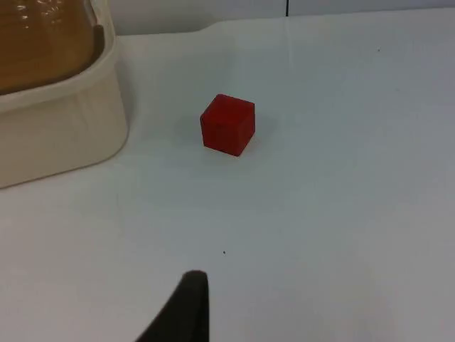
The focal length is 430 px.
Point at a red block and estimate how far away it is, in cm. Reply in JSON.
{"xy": [228, 119], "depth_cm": 49.9}
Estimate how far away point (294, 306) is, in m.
0.396
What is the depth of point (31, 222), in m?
0.481
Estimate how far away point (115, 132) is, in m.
0.521
